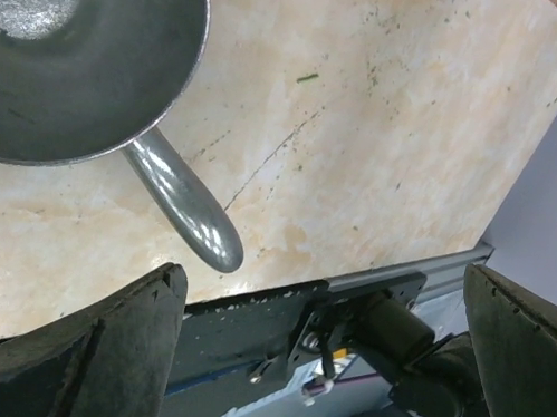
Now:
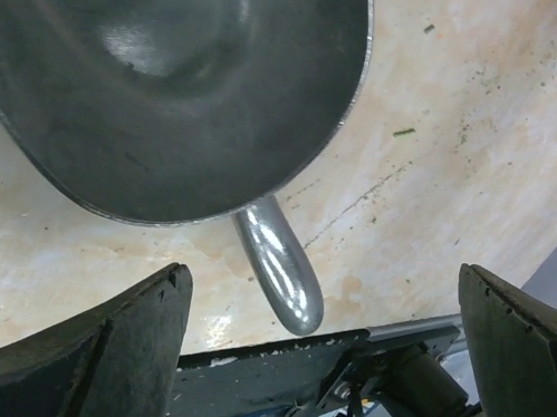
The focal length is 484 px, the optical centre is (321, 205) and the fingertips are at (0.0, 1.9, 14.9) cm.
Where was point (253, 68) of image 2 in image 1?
[121, 22]
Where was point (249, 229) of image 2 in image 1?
[148, 172]
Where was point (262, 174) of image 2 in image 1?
[142, 113]
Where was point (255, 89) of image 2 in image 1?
[127, 42]
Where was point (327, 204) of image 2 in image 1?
[245, 155]
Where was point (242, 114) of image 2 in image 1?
[120, 66]
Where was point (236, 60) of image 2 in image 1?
[103, 17]
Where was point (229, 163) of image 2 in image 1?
[112, 110]
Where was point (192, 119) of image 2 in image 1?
[74, 76]
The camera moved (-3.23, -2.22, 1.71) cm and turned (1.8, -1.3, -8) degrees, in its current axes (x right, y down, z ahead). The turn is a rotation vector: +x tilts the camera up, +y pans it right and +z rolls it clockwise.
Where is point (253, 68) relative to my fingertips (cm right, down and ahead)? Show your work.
Match in image 1: (121, 22)
Lens distortion: small
Corrected for the turn = (121, 22) rotated by (-1.8, 1.3, 8) degrees = (162, 16)
Parallax in x = 162 − 253 = -91 px
Pixels from centre = 162 − 321 = -159 px
Depth = (focal length × move right − pixels from centre × move ahead) / parallax = (484 × (-3.23) − (-159) × 1.71) / (-91) = (-1563.32 − (-271.89)) / (-91) = -1291.43 / (-91) = 14.2 cm
Right of the camera = (x − centre x) × depth / focal length = (253 − 321) × 14.2 / 484 = -2.0 cm
Down from the camera = (y − centre y) × depth / focal length = (68 − 205) × 14.2 / 484 = -4.0 cm
From the fingertips = (right, down, depth) − fingertips = (-2.0, -4.0, 14.2) − (0.0, 1.9, 14.9) = (-2.0, -5.9, -0.7) cm
If I closed now, would that point be between the fingertips? no
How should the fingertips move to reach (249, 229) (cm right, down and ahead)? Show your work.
Match in image 1: (148, 172)
Lens distortion: small
Corrected for the turn = (148, 172) rotated by (-1.8, 1.3, 8) degrees = (166, 165)
Parallax in x = 166 − 249 = -83 px
Pixels from centre = 166 − 321 = -155 px
Depth = (focal length × move right − pixels from centre × move ahead) / parallax = (484 × (-3.23) − (-155) × 1.71) / (-83) = (-1563.32 − (-265.05)) / (-83) = -1298.27 / (-83) = 15.6 cm
Right of the camera = (x − centre x) × depth / focal length = (249 − 321) × 15.6 / 484 = -2.3 cm
Down from the camera = (y − centre y) × depth / focal length = (229 − 205) × 15.6 / 484 = 0.8 cm
From the fingertips = (right, down, depth) − fingertips = (-2.3, 0.8, 15.6) − (0.0, 1.9, 14.9) = (-2.3, -1.1, 0.7) cm
If I closed now, would that point be between the fingertips? maybe
